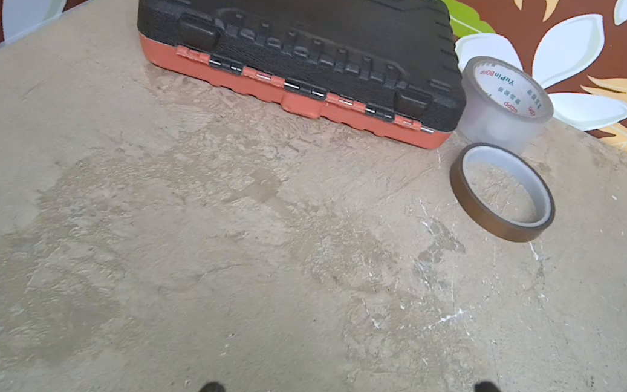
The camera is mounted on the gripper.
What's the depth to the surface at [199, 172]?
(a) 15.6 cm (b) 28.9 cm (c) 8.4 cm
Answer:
b
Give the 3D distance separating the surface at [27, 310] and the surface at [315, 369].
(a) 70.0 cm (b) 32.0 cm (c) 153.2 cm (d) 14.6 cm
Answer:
d
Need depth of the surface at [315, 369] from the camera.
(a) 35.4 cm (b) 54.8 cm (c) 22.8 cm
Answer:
c
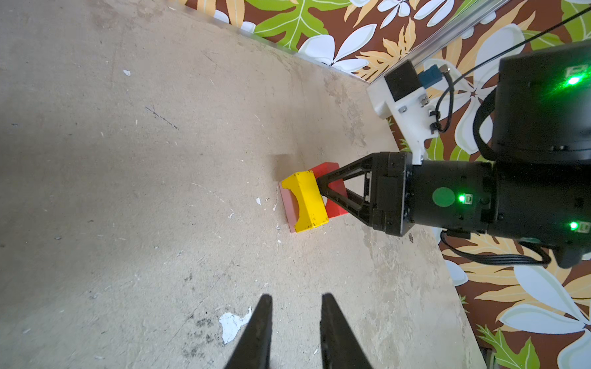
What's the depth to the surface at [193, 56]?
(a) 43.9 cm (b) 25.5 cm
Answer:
b
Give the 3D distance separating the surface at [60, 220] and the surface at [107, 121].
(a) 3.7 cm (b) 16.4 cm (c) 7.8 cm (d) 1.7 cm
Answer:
c
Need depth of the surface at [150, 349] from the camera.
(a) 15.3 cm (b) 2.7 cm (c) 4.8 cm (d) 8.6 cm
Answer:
a
